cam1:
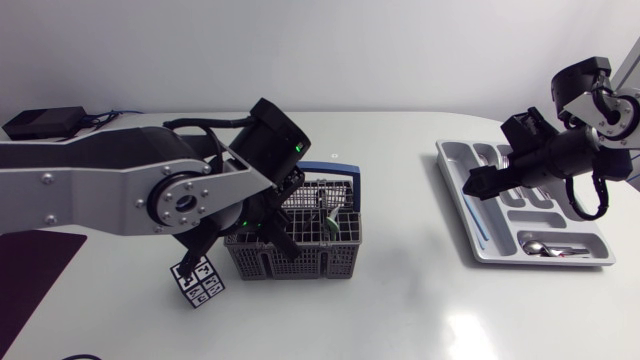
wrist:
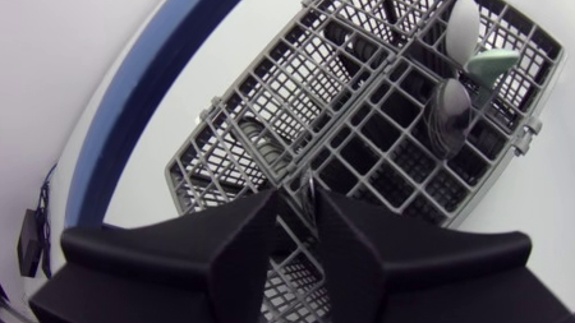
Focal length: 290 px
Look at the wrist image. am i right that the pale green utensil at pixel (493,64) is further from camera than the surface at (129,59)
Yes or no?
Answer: Yes
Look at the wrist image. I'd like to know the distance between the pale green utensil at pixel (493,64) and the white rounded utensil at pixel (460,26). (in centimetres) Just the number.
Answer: 2.4
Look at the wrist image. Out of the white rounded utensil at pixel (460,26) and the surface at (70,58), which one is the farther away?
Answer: surface at (70,58)
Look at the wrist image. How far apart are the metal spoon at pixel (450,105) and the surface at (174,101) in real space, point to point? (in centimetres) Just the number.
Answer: 38.9
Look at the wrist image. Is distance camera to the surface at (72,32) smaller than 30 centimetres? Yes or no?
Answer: No
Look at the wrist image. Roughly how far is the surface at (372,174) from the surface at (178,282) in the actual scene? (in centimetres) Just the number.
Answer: 10.5
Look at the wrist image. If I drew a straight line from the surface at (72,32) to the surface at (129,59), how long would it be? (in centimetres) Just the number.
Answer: 63.8
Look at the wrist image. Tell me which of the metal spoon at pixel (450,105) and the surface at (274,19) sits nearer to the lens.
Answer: metal spoon at pixel (450,105)
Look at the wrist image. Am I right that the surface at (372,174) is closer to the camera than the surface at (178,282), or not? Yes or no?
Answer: No
